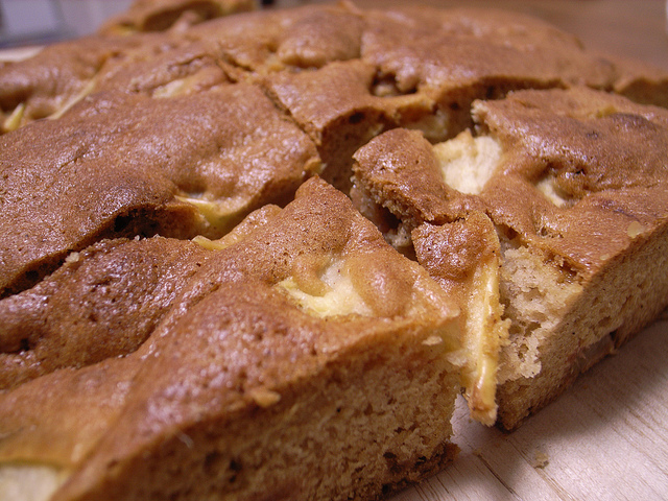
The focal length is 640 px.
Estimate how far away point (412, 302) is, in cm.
10.6
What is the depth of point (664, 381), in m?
0.135
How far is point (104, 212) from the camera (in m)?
0.116
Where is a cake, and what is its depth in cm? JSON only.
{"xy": [537, 232], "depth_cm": 12.1}
